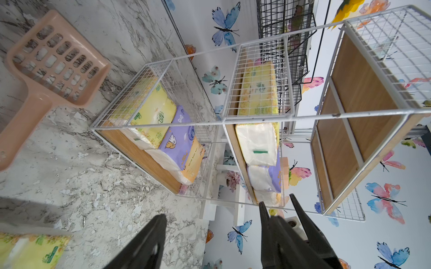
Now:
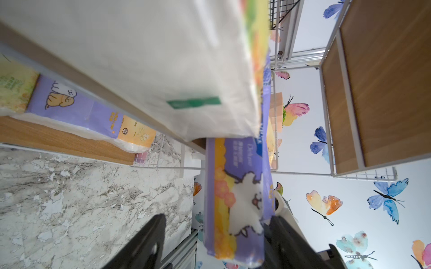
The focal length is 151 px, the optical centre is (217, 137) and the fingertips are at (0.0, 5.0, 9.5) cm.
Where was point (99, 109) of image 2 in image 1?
[180, 152]
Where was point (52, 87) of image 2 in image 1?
[169, 138]
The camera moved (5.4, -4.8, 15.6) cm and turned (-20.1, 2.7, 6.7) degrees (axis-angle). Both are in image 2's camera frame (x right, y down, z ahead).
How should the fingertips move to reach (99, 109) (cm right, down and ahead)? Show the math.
Match in image 1: (180, 152)
Lens distortion: small
With the camera's turn undone = (180, 152) rotated by (20.1, -2.7, -6.7) degrees = (170, 103)
Shift in x = 170 − 99 = 71 px
Pixels from centre = 170 − 217 = -47 px
Depth = (focal length × move right − pixels from centre × move ahead) ÷ shift = (151 × 5.4 − (-47) × 15.6) ÷ 71 = (815.4 − (-733.2)) ÷ 71 = 1548.6 ÷ 71 = 21.8 cm
Right of the camera ≈ -17.0 cm
Down from the camera ≈ -3.8 cm
From the fingertips = (right, down, depth) − fingertips = (-17.0, -3.8, 21.8) − (0.0, 5.0, 9.5) = (-17.0, -8.8, 12.3) cm
If I closed now, would that point be between the fingertips? no
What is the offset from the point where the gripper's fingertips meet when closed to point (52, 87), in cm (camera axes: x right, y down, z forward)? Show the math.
Match in image 1: (169, 138)
Lens distortion: small
With the camera's turn undone = (169, 138) rotated by (20.1, -2.7, -6.7) degrees = (155, 89)
Shift in x = 155 − 52 = 103 px
Pixels from centre = 155 − 217 = -62 px
Depth = (focal length × move right − pixels from centre × move ahead) ÷ shift = (151 × 5.4 − (-62) × 15.6) ÷ 103 = (815.4 − (-967.2)) ÷ 103 = 1782.6 ÷ 103 = 17.3 cm
Right of the camera ≈ -18.9 cm
Down from the camera ≈ -5.3 cm
From the fingertips = (right, down, depth) − fingertips = (-18.9, -5.3, 17.3) − (0.0, 5.0, 9.5) = (-18.9, -10.3, 7.8) cm
If I closed now, would that point be between the fingertips? no
